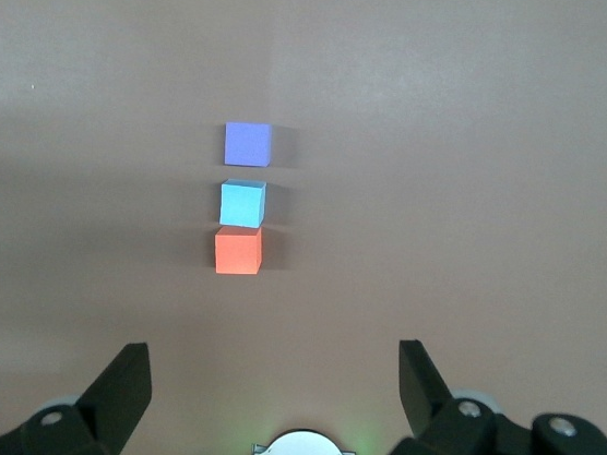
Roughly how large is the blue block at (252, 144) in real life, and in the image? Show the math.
Actual size: about 6.4 cm
Edge pixels: (225, 143), (270, 145)
Apparent size = sqrt((270 - 225)^2 + (145 - 143)^2) = 45 px
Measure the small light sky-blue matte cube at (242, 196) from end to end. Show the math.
Actual size: about 6.8 cm
Edge pixels: (240, 226), (244, 181)
Apparent size = sqrt((244 - 240)^2 + (226 - 181)^2) = 45 px
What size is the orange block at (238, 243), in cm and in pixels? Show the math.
Actual size: about 6.9 cm
Edge pixels: (238, 227), (238, 273)
Apparent size = 273 - 227 = 46 px
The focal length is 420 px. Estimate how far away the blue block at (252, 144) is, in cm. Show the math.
Depth = focal length * actual size / apparent size = 420 * 6.4 / 45 = 59.7 cm
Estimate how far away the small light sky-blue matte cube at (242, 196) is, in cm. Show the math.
Depth = focal length * actual size / apparent size = 420 * 6.8 / 45 = 63.5 cm
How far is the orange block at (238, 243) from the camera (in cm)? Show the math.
Depth = focal length * actual size / apparent size = 420 * 6.9 / 46 = 63.0 cm
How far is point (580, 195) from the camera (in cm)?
65.7
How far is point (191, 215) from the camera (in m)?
0.688
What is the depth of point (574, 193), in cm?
65.7
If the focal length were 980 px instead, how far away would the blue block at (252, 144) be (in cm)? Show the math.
Depth = focal length * actual size / apparent size = 980 * 6.4 / 45 = 139.4 cm
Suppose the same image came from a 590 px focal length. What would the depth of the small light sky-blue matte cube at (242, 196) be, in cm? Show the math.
Depth = focal length * actual size / apparent size = 590 * 6.8 / 45 = 89.2 cm
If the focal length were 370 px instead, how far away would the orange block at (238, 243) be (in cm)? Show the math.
Depth = focal length * actual size / apparent size = 370 * 6.9 / 46 = 55.5 cm
